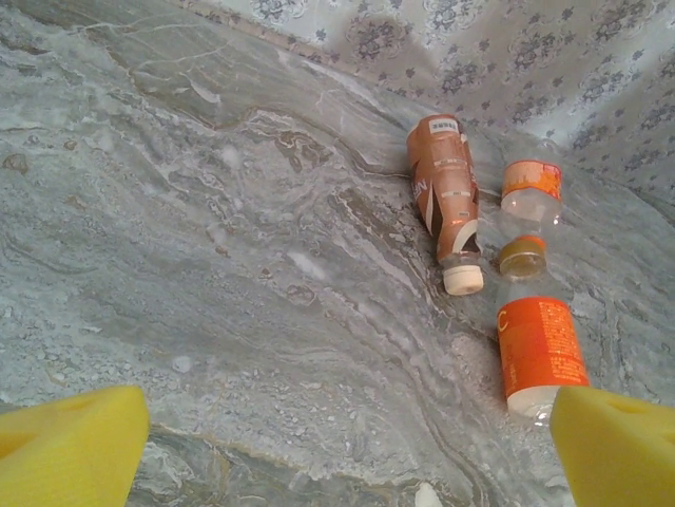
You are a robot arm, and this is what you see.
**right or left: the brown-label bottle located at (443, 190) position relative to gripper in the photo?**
Right.

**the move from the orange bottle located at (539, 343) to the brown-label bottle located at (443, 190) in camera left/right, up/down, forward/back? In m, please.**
Left by 0.059 m, up by 0.122 m, forward by 0.054 m.

